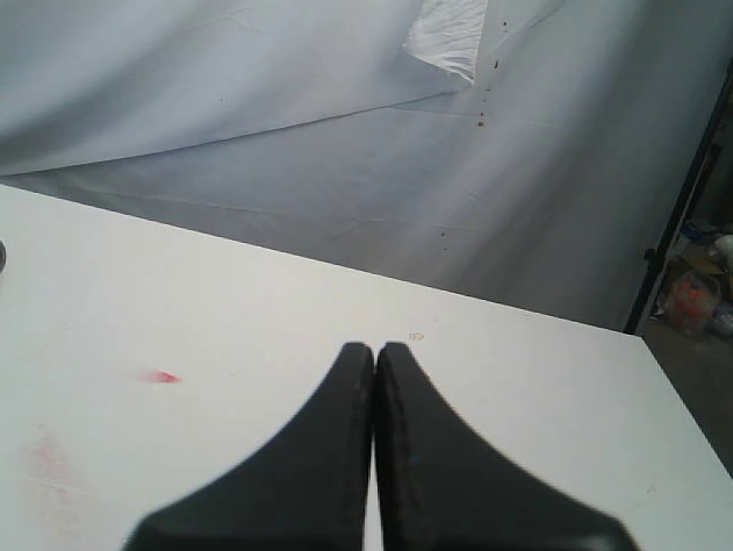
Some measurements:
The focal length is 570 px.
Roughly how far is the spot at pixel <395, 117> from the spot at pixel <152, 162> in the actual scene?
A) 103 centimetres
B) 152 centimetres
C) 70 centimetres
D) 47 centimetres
D
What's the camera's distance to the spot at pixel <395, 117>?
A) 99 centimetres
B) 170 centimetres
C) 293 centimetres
A
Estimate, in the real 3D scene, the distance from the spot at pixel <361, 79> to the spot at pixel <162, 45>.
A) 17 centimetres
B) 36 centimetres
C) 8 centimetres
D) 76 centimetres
B
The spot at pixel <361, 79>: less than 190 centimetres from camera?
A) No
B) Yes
B
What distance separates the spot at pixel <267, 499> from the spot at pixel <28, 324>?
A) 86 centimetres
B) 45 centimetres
B
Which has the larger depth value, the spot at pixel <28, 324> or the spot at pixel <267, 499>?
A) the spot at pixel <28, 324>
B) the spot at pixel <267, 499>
A
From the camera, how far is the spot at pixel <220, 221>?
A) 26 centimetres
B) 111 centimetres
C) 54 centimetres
B
